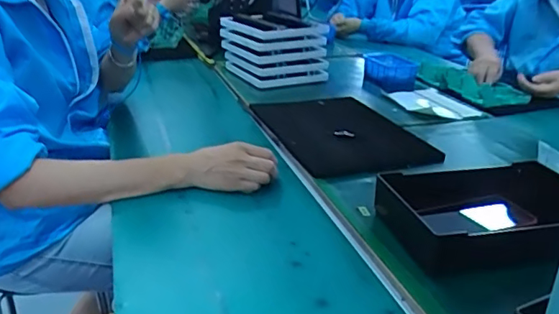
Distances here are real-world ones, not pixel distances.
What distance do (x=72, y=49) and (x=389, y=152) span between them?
637mm

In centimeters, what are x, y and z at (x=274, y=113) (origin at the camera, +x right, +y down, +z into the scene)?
(-1.1, -9.0, 104.8)

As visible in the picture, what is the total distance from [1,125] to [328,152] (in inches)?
22.15

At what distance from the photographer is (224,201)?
2.491 ft

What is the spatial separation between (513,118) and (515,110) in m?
0.05

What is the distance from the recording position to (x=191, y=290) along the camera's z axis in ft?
1.95

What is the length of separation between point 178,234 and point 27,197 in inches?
9.05

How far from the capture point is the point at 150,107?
3.841ft

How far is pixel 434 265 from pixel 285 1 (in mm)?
1177

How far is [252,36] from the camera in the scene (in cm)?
123.5

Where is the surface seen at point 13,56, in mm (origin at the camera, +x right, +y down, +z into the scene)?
(-419, -159, 783)

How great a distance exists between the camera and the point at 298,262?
62.4 cm

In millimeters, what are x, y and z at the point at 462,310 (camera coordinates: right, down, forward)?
(192, 162, 540)

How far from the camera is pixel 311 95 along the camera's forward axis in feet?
3.98

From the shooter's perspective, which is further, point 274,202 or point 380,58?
point 380,58

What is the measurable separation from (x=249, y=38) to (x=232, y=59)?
0.337 ft

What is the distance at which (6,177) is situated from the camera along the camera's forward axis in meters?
0.69

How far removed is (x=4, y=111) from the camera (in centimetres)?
70.8

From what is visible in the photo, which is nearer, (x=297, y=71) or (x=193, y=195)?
(x=193, y=195)

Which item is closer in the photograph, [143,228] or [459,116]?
[143,228]

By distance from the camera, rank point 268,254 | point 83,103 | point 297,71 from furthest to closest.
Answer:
point 297,71
point 83,103
point 268,254

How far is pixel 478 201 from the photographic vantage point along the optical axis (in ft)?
2.46

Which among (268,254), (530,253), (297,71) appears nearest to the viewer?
(530,253)
